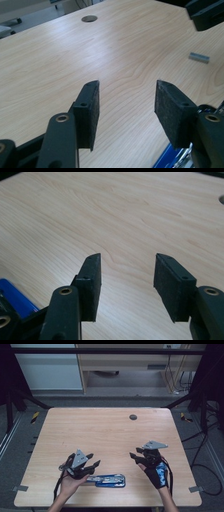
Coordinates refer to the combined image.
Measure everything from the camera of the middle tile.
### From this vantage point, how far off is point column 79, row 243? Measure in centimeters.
Approximately 26.3 cm.

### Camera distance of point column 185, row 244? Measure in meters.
That's 0.241 m.

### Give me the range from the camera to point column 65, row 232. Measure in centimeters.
Depth: 28.5 cm.

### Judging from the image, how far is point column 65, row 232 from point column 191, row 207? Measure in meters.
It's about 0.250 m.

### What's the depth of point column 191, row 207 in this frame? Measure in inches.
It's about 11.7 in away.

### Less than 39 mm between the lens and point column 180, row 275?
No

